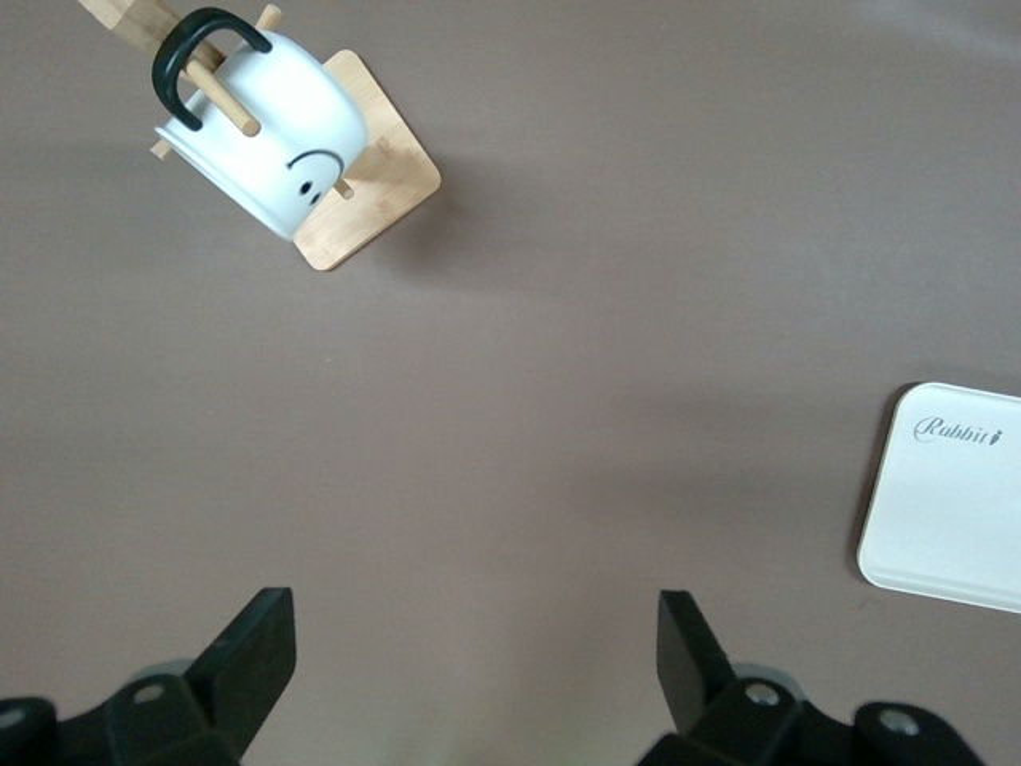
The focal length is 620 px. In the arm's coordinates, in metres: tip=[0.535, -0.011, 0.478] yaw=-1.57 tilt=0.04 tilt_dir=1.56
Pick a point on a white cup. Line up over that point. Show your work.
White cup: at (278, 174)
Where the gripper would land: (524, 408)
Gap right in the picture ≈ -0.123 m
Gap up in the picture ≈ 0.167 m
Picture right, in the arm's axes = (cos(yaw), sin(yaw)) = (cos(-1.57), sin(-1.57)) = (0.001, -1.000)
Picture up, in the arm's axes = (-sin(yaw), cos(yaw)) = (1.000, 0.001)
Move = gap right · picture right + gap up · picture up = -0.123 · (0.001, -1.000) + 0.167 · (1.000, 0.001) = (0.167, 0.123) m
New position = tip + move = (0.535, -0.011) + (0.167, 0.123) = (0.702, 0.112) m
Distance to move = √(0.167² + 0.123²) = 0.207 m
Lined up before moving (within 0.02 m)? 0.207 ≥ 0.02, so no
